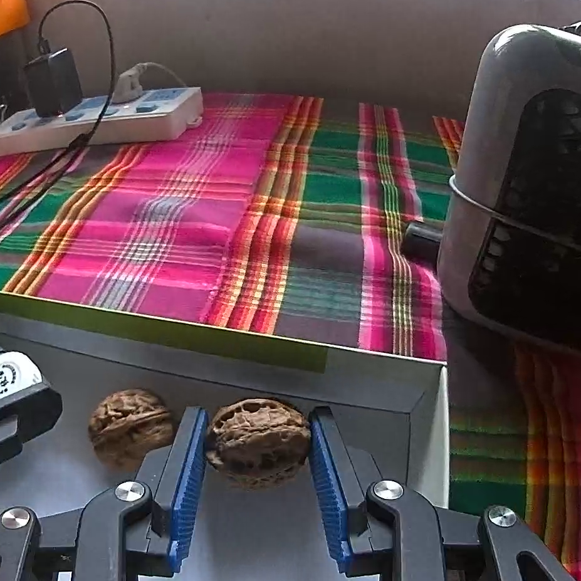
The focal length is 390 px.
* **the walnut at pixel [257, 439] observed depth:** 10.2 centimetres.
* **the walnut at pixel [257, 439] est. width:** 2.9 centimetres.
* **the power strip range from camera:** 27.5 centimetres.
